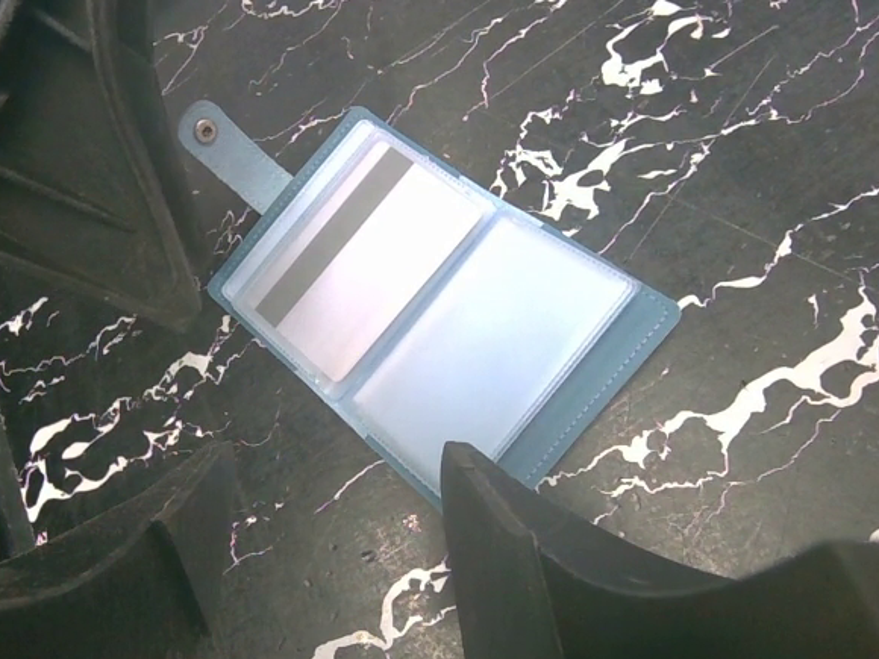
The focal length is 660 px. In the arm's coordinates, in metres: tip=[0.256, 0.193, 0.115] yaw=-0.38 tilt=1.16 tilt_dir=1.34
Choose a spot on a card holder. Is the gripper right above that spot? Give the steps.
Card holder: pixel (458, 326)
Where the gripper would land: (418, 486)
Error right in the picture ≈ 0.016 m
Error up in the picture ≈ 0.057 m
Picture right, in the arm's axes = (cos(yaw), sin(yaw)) = (cos(-0.38), sin(-0.38)) = (0.929, -0.371)
Picture up, in the arm's axes = (-sin(yaw), cos(yaw)) = (0.371, 0.929)
Move = error right · picture right + error up · picture up = 0.016 · (0.929, -0.371) + 0.057 · (0.371, 0.929) = (0.036, 0.047) m
New position = tip + move = (0.256, 0.193) + (0.036, 0.047) = (0.292, 0.240) m
Length of the move = √(0.036² + 0.047²) = 0.059 m
Lined up (within 0.02 m)? 0.059 ≥ 0.02, so no
